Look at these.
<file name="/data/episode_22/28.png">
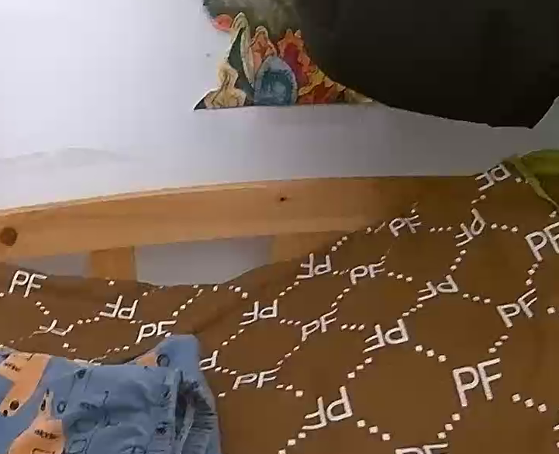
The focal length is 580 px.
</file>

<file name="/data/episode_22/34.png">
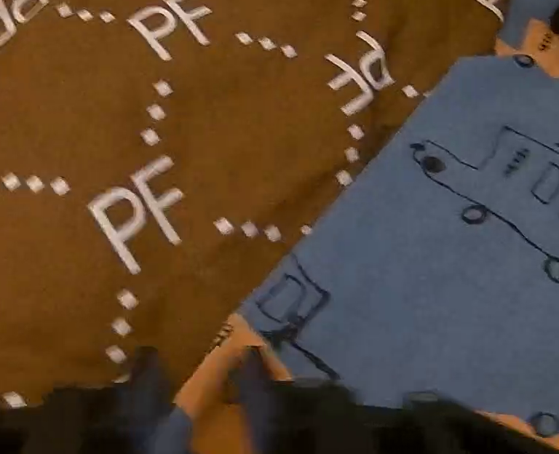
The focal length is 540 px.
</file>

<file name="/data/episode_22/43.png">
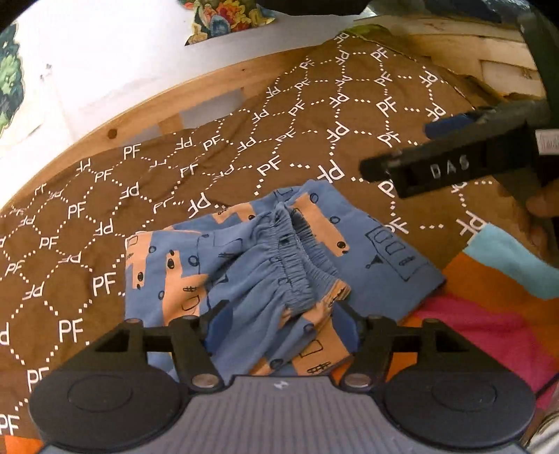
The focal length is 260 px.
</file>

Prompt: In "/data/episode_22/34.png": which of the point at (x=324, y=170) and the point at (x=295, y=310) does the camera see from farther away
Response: the point at (x=324, y=170)

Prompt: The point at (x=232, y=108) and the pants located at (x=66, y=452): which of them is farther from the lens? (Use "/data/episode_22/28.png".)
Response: the point at (x=232, y=108)

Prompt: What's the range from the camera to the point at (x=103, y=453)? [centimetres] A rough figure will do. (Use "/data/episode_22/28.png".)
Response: 31 cm

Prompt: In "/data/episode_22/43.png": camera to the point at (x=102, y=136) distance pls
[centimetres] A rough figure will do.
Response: 37 cm

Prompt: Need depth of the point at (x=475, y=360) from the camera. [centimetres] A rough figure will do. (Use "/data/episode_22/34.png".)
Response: 16 cm

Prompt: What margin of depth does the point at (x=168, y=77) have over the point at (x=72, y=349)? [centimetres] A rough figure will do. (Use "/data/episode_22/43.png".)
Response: 25 cm

